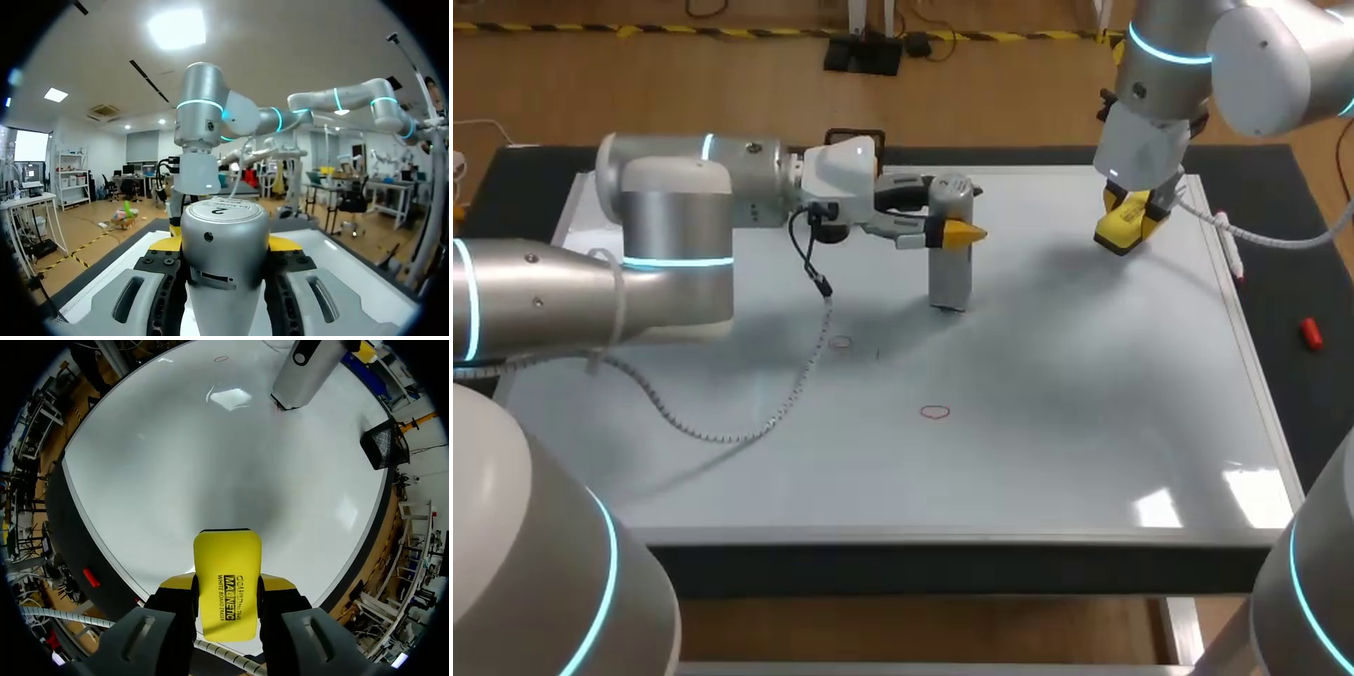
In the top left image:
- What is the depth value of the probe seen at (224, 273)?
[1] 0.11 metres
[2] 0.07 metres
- 2
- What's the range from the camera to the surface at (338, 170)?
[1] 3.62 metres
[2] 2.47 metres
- 1
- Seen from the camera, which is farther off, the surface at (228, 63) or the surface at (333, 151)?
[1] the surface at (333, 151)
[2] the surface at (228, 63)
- 1
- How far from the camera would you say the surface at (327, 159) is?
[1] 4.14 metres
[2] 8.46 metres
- 1
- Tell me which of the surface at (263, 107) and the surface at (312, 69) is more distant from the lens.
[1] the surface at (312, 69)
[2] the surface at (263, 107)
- 2
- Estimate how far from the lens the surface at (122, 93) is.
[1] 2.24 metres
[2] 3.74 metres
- 1
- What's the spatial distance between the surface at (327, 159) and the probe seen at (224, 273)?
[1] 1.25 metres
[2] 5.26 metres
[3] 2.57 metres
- 2
